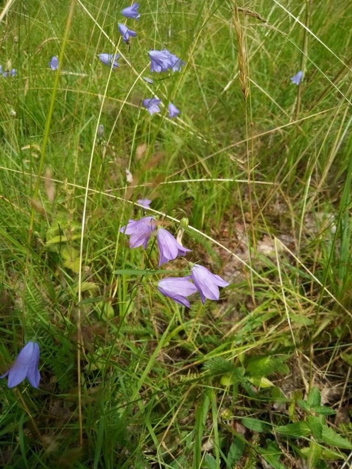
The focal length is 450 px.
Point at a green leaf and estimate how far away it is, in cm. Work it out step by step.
Pixel: (294, 429)
Edge pixels: (275, 429), (310, 429)
Apparent size = 310 - 275 = 35 px
Real size ≈ 2.2 cm
Depth = focal length * real size / apparent size = 450 * 2.2 / 35 = 28.3 cm
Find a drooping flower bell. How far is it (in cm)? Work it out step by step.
Pixel: (177, 289)
Edge pixels: (157, 283), (195, 292)
Apparent size = sqrt((195 - 157)^2 + (292 - 283)^2) = 39 px
Real size ≈ 2.0 cm
Depth = focal length * real size / apparent size = 450 * 2.0 / 39 = 23.1 cm
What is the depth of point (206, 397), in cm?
28.9
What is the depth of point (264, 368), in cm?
30.0
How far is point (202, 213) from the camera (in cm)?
39.5
